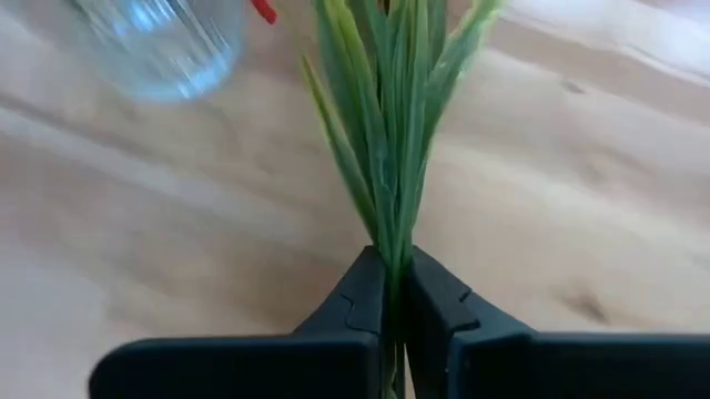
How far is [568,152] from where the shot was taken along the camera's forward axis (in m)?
0.142

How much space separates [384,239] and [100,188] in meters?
0.112

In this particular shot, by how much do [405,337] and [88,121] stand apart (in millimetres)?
140

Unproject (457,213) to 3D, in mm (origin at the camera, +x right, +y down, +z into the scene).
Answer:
(37, 5, 137)

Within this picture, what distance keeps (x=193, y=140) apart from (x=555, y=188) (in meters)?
0.141

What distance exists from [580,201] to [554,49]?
0.209ft

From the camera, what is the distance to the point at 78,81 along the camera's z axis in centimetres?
13.8

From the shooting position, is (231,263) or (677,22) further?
(677,22)

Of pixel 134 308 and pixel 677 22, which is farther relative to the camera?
pixel 677 22

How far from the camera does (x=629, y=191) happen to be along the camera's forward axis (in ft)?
0.464

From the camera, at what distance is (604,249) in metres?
0.138

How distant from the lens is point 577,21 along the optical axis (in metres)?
0.150

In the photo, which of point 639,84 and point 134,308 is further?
point 639,84

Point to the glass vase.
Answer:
(166, 44)

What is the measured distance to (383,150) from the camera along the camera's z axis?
0.090 m

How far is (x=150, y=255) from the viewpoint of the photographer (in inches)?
5.13

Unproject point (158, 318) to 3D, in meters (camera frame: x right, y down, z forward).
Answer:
(-0.073, 0.042, 0.127)

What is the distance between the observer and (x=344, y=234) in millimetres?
134
